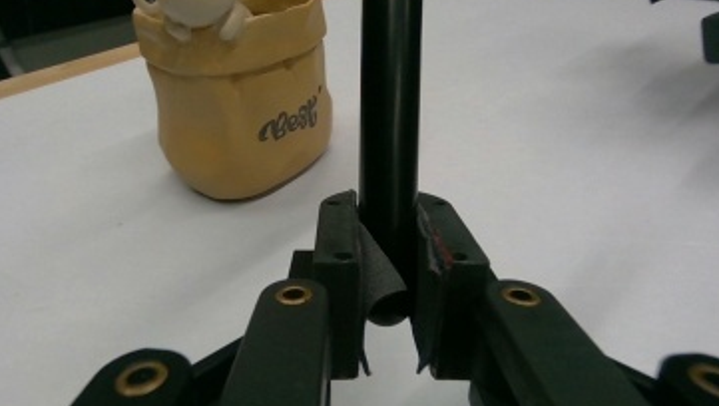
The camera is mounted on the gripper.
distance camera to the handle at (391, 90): 7.4 centimetres
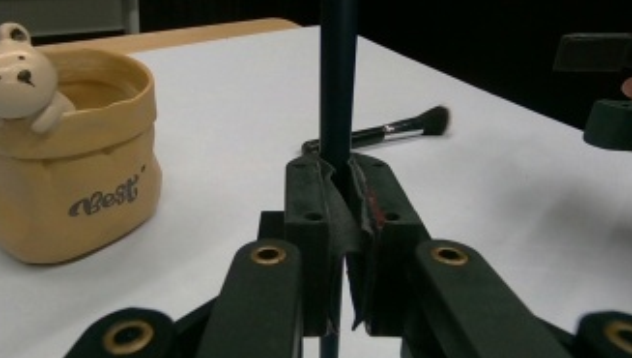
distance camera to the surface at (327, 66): 8.2 centimetres
